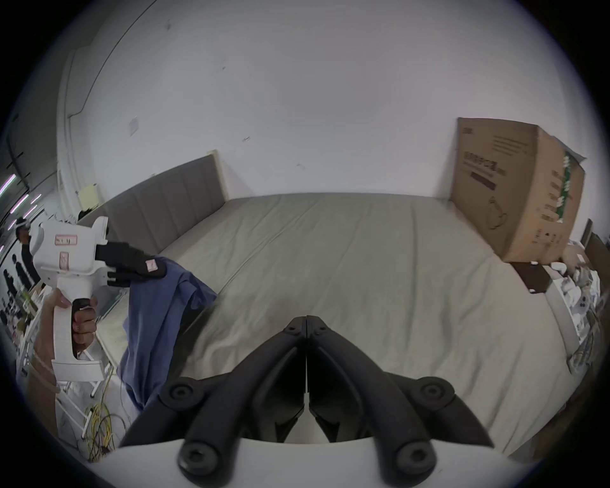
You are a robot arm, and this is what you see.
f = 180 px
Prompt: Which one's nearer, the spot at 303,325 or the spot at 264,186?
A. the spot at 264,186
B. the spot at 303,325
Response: B. the spot at 303,325

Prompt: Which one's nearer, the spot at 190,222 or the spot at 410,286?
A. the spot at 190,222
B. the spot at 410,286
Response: B. the spot at 410,286

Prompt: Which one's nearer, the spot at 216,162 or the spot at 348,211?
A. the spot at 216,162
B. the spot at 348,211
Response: B. the spot at 348,211

